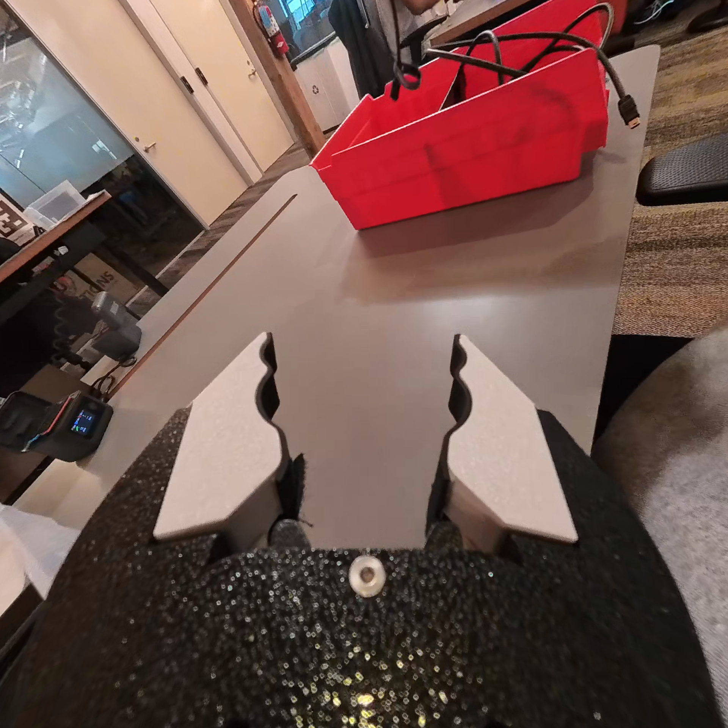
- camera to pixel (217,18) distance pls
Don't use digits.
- three hundred sixty-one centimetres
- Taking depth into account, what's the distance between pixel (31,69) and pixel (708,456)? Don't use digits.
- four hundred sixty-four centimetres
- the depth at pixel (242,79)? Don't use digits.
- three hundred ninety-five centimetres
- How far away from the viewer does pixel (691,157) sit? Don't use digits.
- twenty-seven centimetres
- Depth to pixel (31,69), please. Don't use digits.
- two hundred fifty-nine centimetres
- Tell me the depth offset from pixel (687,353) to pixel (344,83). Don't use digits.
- three hundred thirty-eight centimetres
